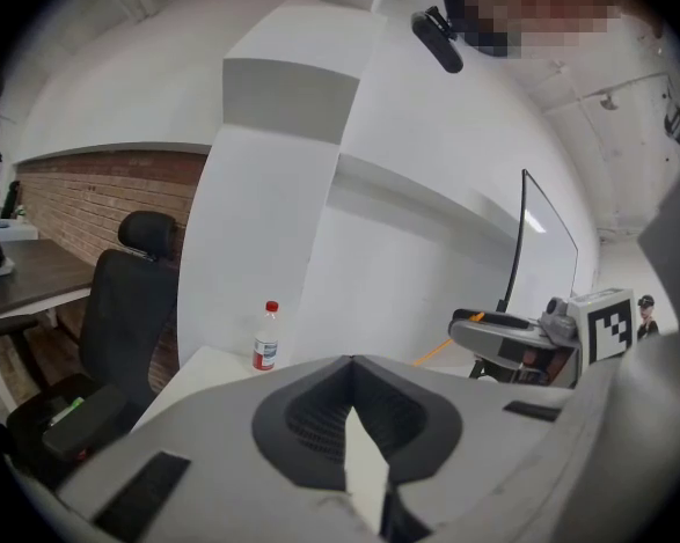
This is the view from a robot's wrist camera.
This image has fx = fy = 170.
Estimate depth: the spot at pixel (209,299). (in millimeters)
About 439 mm

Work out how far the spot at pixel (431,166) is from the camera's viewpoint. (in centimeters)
About 53.4 cm

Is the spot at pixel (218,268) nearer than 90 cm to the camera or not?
Yep

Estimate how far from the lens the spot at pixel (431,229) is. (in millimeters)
About 723 mm

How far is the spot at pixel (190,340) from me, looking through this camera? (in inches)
About 17.4 in

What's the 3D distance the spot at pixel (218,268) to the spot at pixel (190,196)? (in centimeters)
About 39.6 cm

